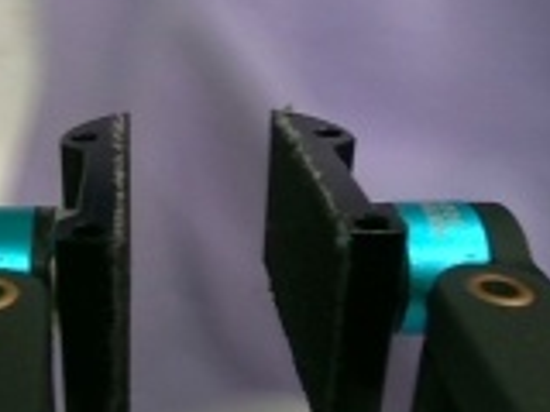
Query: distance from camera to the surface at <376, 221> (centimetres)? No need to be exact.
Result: about 9 centimeters
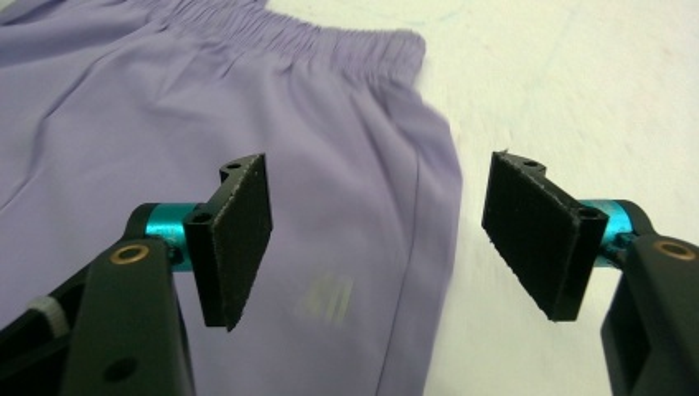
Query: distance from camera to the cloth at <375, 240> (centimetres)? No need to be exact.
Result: about 16 centimeters
